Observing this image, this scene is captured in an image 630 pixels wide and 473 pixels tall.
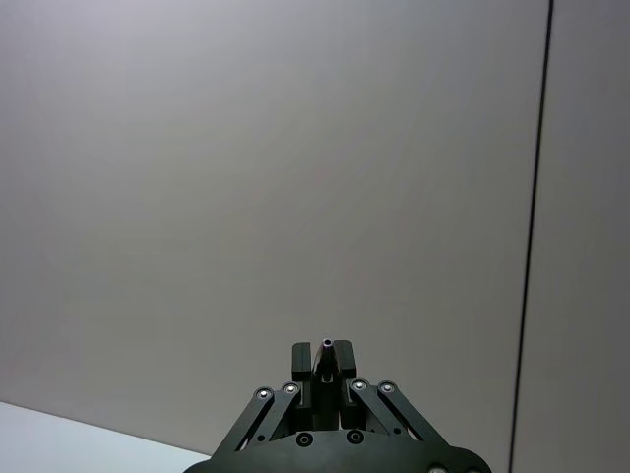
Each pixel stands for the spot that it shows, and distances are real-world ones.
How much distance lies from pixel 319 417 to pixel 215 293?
0.426 meters

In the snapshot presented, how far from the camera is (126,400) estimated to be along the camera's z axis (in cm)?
63.0

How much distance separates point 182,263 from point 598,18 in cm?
54.4

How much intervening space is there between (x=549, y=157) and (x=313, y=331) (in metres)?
0.332

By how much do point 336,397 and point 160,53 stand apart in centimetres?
52.2

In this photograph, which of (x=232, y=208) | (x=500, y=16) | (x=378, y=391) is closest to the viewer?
(x=378, y=391)

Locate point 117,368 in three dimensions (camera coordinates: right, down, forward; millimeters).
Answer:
(-319, 213, 625)

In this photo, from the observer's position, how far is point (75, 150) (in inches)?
22.98

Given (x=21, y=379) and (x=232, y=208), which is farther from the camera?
(x=21, y=379)

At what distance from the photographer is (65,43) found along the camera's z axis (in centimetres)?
55.8

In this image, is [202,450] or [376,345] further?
[202,450]

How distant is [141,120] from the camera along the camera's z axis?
538mm

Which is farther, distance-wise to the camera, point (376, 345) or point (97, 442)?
point (97, 442)

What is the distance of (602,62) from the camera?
35.4 centimetres

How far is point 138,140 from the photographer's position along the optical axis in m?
0.545

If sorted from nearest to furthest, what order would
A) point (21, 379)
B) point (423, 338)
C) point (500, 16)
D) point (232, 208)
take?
point (500, 16) < point (423, 338) < point (232, 208) < point (21, 379)

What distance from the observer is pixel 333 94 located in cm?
44.7

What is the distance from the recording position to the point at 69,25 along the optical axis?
1.805 feet

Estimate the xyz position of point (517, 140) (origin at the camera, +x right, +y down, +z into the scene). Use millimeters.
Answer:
(207, -98, 391)

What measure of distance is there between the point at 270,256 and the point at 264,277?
30 mm

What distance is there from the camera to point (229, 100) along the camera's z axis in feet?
1.609

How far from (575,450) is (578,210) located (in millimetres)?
262

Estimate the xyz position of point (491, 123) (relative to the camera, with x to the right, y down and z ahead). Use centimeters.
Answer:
(18.3, -11.7, 39.7)
